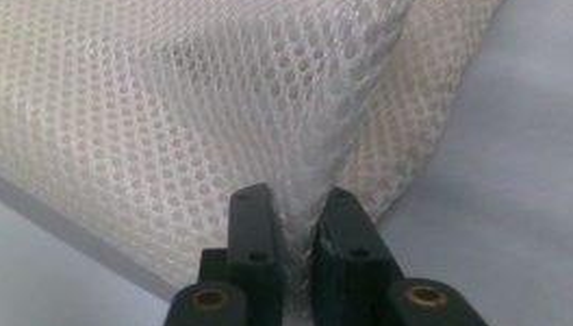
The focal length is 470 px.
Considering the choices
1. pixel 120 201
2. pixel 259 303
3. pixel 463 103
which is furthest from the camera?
pixel 463 103

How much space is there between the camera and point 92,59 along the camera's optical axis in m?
0.16

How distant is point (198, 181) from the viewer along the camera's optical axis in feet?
0.40

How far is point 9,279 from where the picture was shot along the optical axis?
0.14m

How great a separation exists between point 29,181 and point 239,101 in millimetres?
69

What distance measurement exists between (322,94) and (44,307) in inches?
4.28

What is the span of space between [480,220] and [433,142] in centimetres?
2.7

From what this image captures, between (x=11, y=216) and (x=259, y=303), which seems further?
(x=11, y=216)

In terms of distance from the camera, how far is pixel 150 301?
13.6 centimetres

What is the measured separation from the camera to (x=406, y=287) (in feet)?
0.23

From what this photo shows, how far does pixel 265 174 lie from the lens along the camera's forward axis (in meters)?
0.12

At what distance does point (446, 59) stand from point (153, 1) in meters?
0.11

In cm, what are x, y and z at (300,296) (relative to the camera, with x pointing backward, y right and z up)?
(-9.8, 0.3, -2.8)

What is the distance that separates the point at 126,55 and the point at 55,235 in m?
0.07

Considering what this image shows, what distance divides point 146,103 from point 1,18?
0.07 meters

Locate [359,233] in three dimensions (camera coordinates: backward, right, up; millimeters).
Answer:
(-84, 13, -13)

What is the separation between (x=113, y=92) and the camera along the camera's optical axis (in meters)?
0.15

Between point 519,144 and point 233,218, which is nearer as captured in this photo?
point 233,218

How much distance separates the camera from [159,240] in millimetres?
112

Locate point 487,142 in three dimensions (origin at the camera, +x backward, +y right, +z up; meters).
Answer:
(-0.155, 0.063, 0.006)

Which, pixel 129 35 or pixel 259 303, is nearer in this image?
pixel 259 303

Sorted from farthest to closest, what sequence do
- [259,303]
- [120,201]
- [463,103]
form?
[463,103], [120,201], [259,303]

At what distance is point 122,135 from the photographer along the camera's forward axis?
0.438 ft
